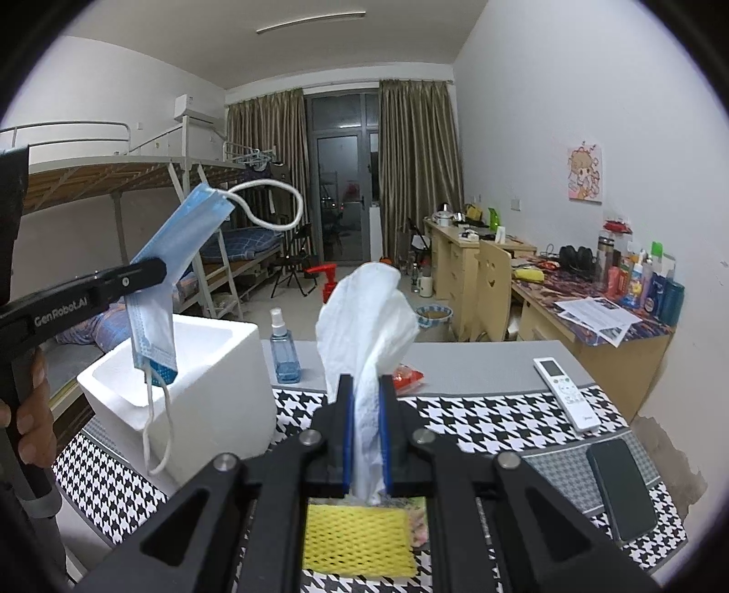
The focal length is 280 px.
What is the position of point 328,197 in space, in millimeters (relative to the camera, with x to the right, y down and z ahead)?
(-533, -1633, 3774)

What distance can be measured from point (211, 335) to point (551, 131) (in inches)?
76.94

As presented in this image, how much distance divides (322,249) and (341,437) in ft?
13.59

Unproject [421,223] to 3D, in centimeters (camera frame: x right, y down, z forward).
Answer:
(76.5, -118.1, 362.0)

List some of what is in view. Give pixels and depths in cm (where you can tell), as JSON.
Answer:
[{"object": "houndstooth tablecloth", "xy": [479, 420], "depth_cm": 35.4}, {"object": "white tissue", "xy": [369, 319], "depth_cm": 13.8}, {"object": "yellow foam net", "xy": [358, 538]}, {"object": "white foam box", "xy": [201, 365], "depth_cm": 21.9}]

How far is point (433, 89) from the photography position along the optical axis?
2877 mm

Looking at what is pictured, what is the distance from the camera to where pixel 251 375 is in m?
0.28

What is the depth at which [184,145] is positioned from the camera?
4.844ft

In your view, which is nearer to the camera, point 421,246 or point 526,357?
point 526,357

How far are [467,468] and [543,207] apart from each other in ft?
6.47

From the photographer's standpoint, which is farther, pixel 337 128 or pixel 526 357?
pixel 337 128

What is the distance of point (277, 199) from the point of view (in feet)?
10.79

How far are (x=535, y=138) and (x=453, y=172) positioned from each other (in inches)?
79.78

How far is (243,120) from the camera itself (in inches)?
124.96

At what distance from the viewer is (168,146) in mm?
2203

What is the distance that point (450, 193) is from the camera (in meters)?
3.42

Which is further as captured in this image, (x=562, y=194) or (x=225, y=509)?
(x=562, y=194)

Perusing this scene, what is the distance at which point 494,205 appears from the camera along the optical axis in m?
2.38
